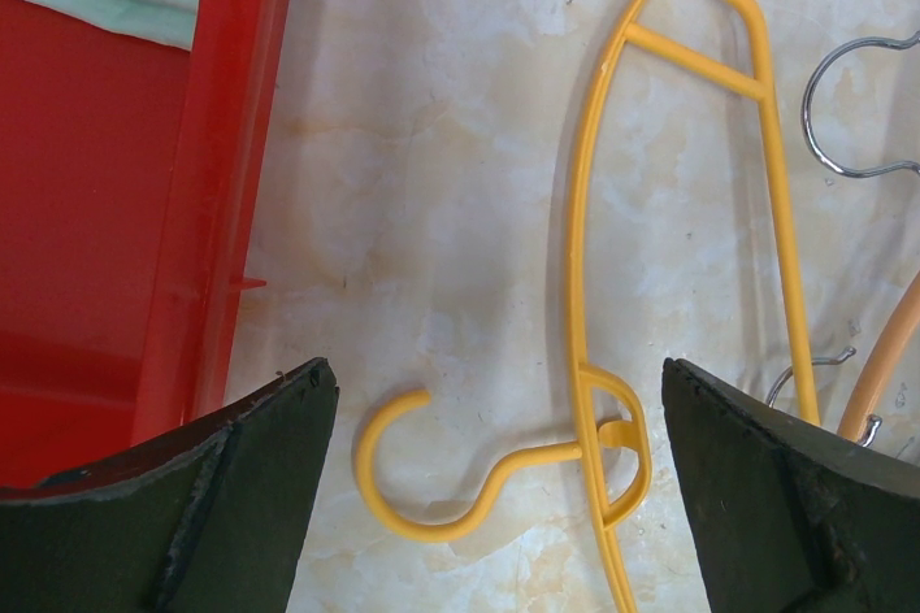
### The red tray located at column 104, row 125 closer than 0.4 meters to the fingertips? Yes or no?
Yes

